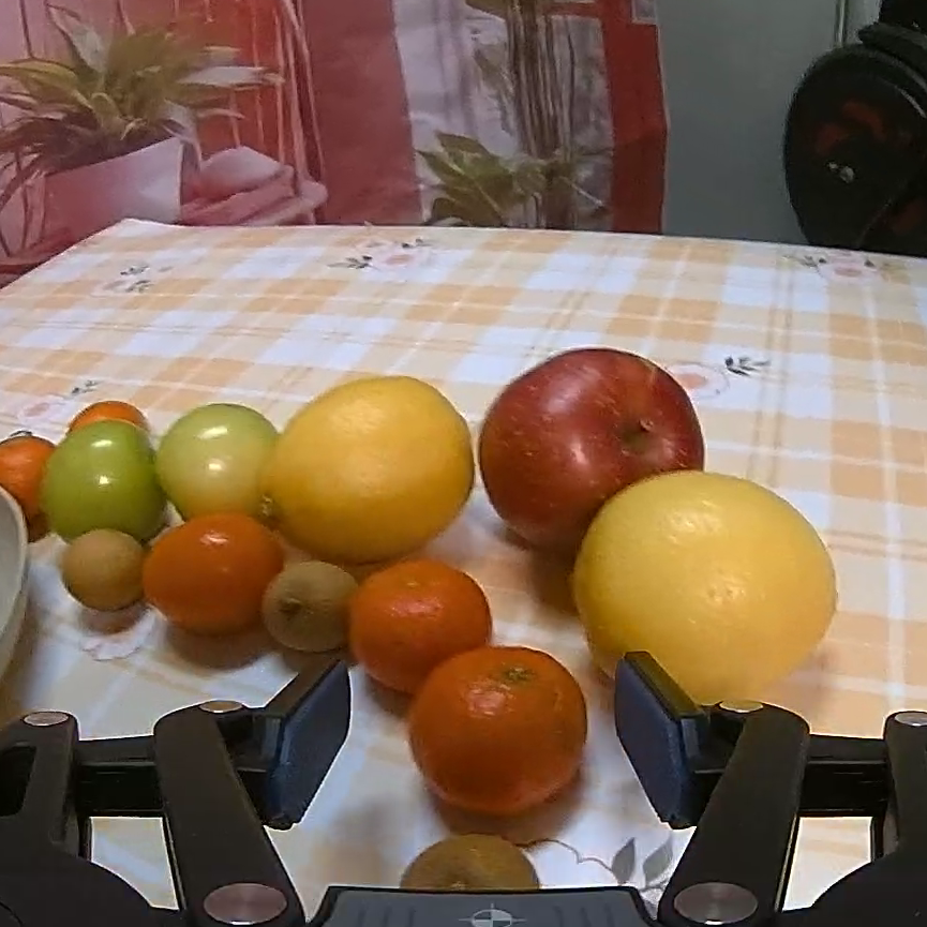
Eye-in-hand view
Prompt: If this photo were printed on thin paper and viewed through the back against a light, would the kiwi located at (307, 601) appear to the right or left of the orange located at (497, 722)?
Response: Right

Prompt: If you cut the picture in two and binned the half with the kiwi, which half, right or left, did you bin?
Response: Left

